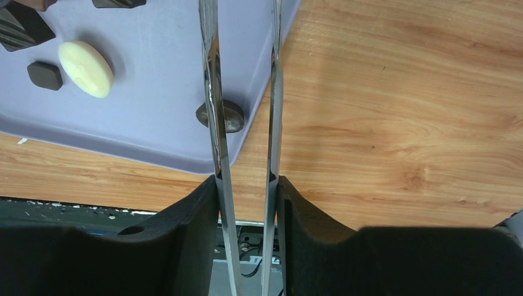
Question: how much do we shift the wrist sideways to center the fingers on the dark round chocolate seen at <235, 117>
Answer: Just about 0.5 in to the left.

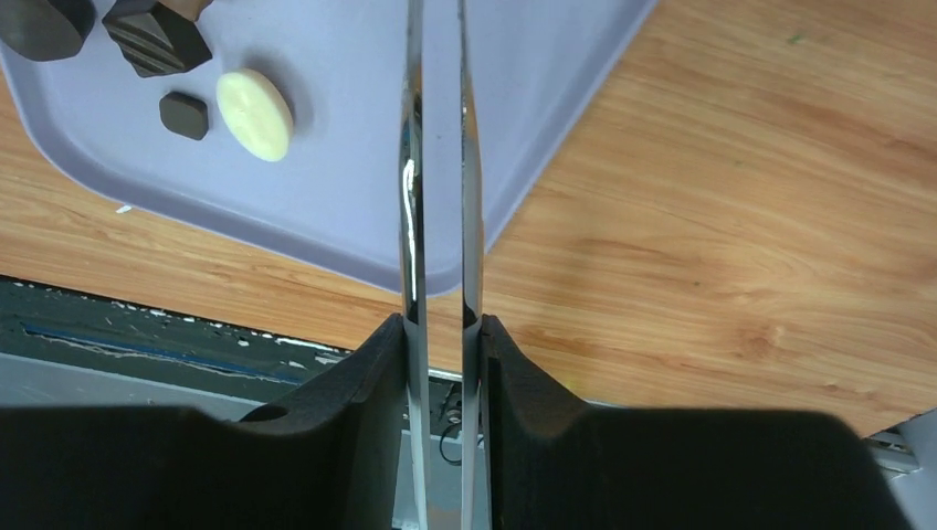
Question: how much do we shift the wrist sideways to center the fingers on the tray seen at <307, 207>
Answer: Just about 3.0 in to the left.

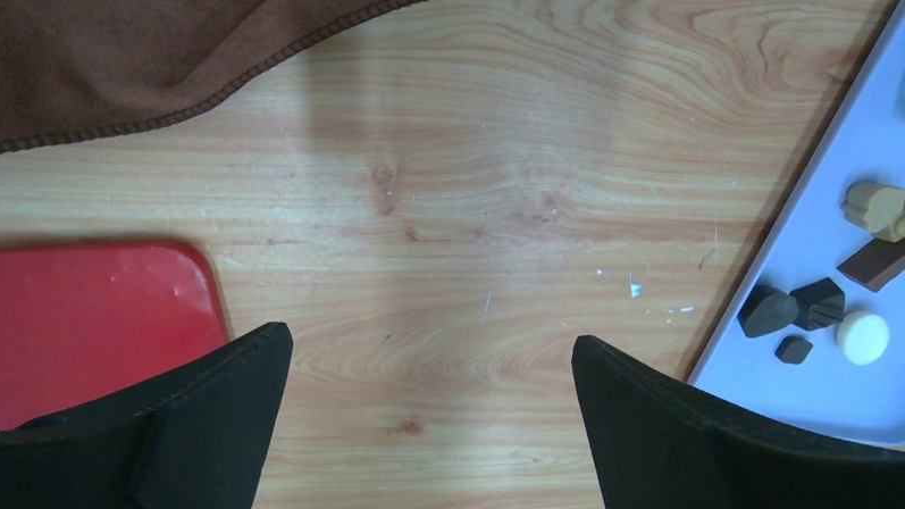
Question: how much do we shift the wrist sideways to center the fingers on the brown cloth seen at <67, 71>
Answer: Just about 6.4 in to the left.

